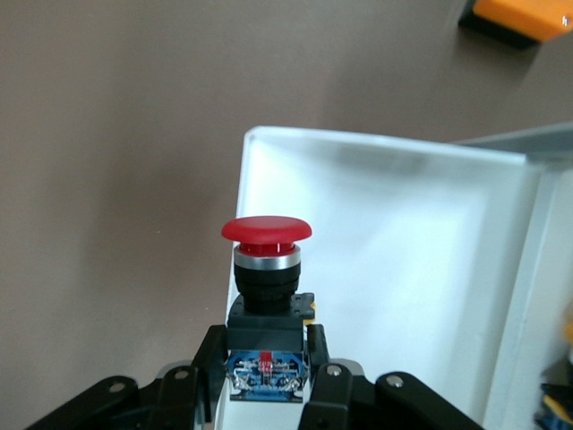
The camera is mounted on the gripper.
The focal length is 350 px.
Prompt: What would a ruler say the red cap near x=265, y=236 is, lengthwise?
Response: About 36 millimeters.

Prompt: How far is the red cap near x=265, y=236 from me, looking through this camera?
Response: About 142 millimeters.

